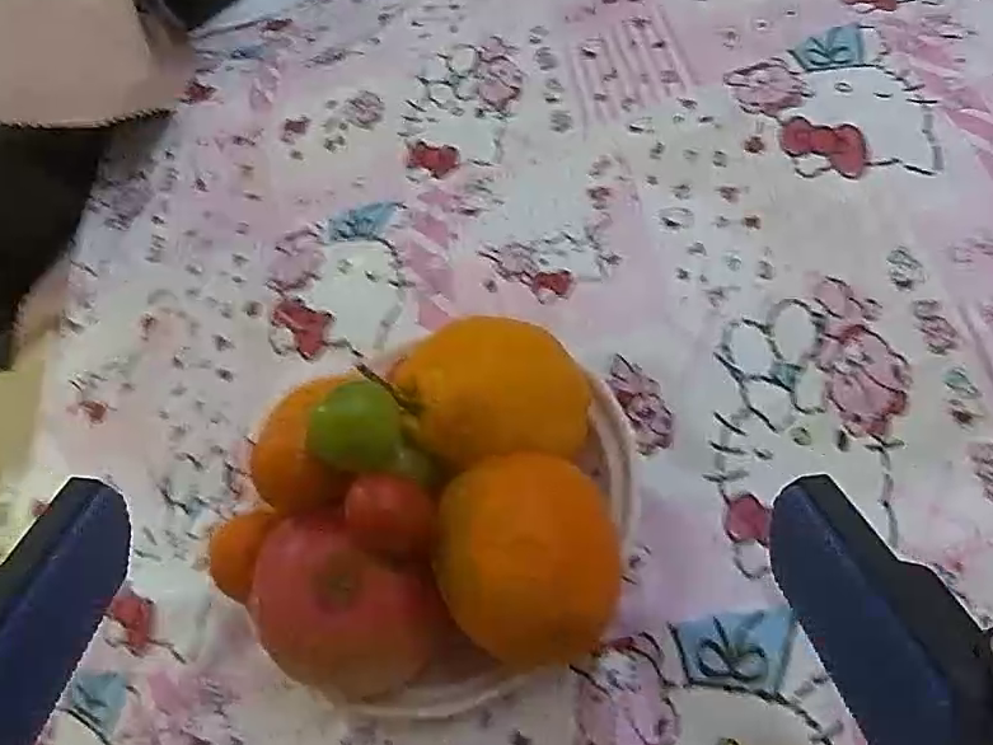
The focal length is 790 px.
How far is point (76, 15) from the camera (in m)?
0.668
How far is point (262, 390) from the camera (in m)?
0.468
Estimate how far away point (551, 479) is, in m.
0.272
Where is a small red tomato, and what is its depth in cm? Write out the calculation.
Position in the image: (392, 514)
Edges: (344, 507), (435, 526)
Apparent span = sqrt((435 - 344)^2 + (526 - 507)^2) = 93 px
Actual span ≈ 3.3 cm
Distance from the camera = focal length * actual span / apparent span = 790 * 3.3 / 93 = 28.0 cm
